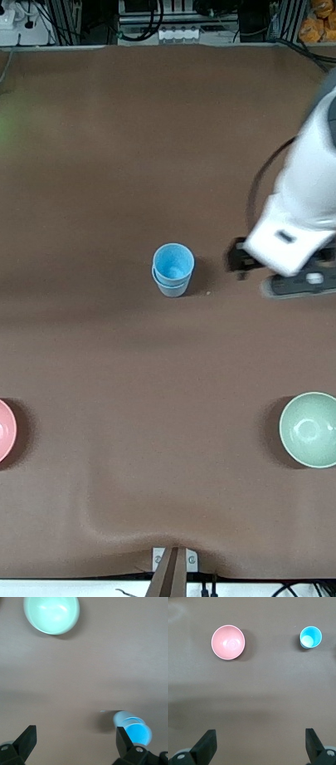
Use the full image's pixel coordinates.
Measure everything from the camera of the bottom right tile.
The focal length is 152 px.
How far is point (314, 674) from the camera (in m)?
0.612
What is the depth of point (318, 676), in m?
0.610
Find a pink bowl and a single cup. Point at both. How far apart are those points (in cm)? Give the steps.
Pink bowl: pixel (227, 642), depth: about 62.3 cm
Single cup: pixel (310, 636), depth: about 60.4 cm
Gap across the image: about 33.7 cm
Depth gap = 62.3 - 60.4 = 1.9 cm
Straight-line distance = sqrt(gap across the image^2 + depth gap^2) = sqrt(33.7^2 + 1.9^2) = 33.8 cm
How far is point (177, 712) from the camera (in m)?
0.659
